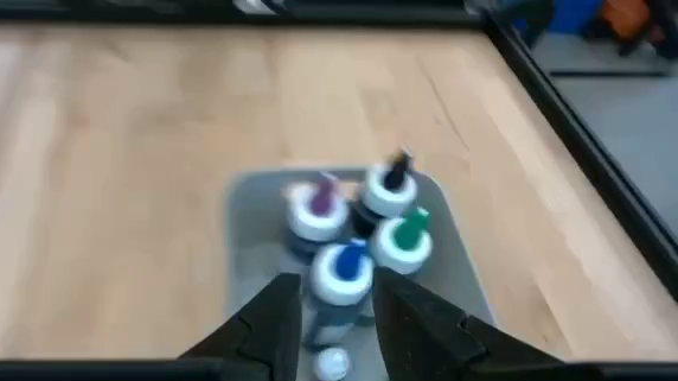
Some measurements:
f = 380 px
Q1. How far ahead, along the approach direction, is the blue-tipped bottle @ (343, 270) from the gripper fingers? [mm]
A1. approximately 64mm

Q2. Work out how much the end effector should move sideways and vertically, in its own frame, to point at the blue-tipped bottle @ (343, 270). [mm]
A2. right 9mm and down 31mm

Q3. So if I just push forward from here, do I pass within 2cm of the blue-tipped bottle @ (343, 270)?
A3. no

